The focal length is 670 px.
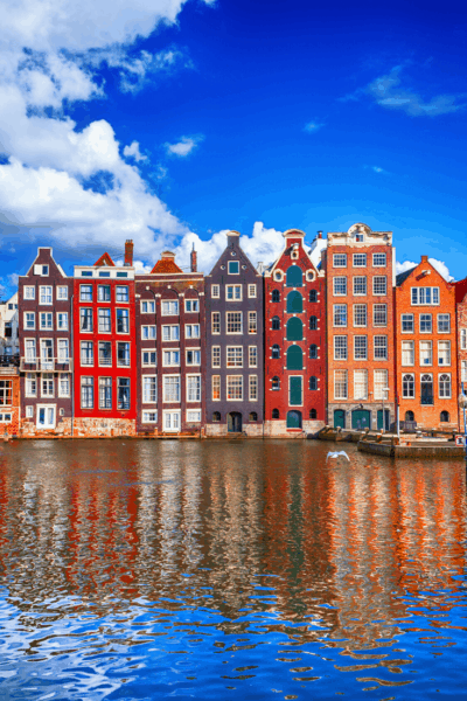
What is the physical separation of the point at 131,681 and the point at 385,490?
83.3 feet

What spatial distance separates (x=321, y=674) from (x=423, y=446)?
45.2 meters

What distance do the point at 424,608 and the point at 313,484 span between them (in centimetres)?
2207

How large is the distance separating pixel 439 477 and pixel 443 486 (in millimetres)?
4670

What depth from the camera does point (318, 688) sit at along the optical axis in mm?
11227

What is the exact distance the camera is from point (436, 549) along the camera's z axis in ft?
68.3

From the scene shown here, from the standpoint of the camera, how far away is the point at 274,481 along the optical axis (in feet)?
125

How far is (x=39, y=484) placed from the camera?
36.8 meters

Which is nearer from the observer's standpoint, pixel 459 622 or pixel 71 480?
pixel 459 622

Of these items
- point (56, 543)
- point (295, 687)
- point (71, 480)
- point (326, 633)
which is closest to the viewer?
point (295, 687)

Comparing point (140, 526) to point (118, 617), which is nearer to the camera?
point (118, 617)

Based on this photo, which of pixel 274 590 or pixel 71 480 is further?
pixel 71 480

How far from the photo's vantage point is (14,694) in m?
11.0

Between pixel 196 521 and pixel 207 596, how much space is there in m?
9.41

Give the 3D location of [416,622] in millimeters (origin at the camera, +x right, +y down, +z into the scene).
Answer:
(3899, 5793, 14250)

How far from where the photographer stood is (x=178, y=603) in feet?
50.7

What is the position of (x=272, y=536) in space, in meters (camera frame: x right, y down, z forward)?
(1.33, 6.35, 22.78)

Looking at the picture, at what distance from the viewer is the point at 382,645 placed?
13.0 meters

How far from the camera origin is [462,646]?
12891mm

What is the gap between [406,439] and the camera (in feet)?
190

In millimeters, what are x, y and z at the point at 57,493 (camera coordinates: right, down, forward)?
(-8717, 7095, 33125)

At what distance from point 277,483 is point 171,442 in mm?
40663

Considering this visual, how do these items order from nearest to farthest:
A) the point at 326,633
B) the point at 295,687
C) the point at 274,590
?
the point at 295,687
the point at 326,633
the point at 274,590
